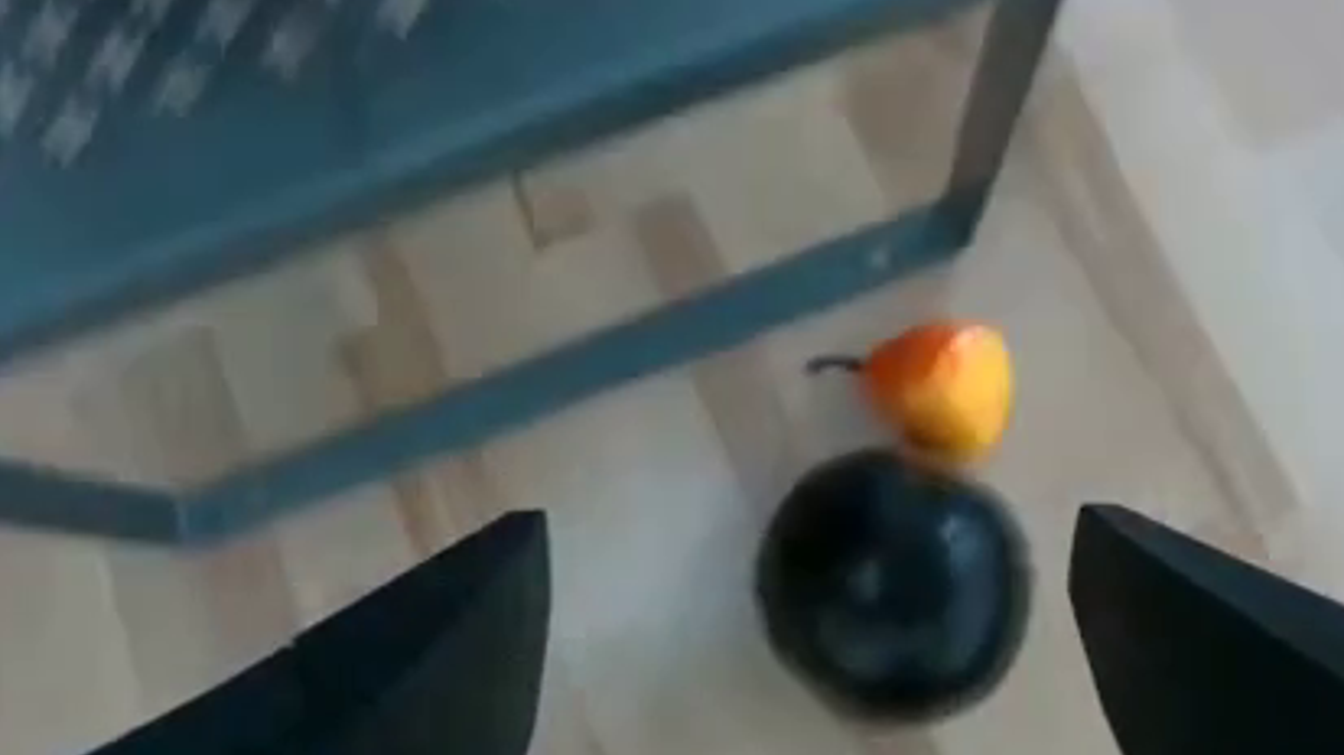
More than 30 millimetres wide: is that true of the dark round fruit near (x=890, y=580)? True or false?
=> True
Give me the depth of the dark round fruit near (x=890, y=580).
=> Depth: 206 millimetres.
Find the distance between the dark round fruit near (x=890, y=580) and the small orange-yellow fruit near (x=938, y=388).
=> Approximately 48 millimetres.
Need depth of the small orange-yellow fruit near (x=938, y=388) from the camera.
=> Looks like 232 millimetres.
